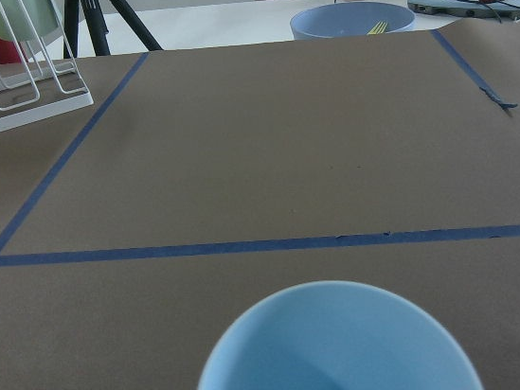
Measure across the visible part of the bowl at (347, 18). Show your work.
True size ~ 19.6 cm
Opposite edges: (290, 24), (413, 13)
Size in the image = sqrt((413 - 290)**2 + (24 - 13)**2) = 123 px
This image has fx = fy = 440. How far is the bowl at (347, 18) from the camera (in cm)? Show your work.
Distance from the camera = focal length * true size / size in the image = 440 * 19.6 / 123 = 70.1 cm
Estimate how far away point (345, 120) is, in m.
0.415
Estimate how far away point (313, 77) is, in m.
0.505
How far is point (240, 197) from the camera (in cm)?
33.1
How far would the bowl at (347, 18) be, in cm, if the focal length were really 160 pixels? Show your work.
Distance from the camera = focal length * true size / size in the image = 160 * 19.6 / 123 = 25.5 cm
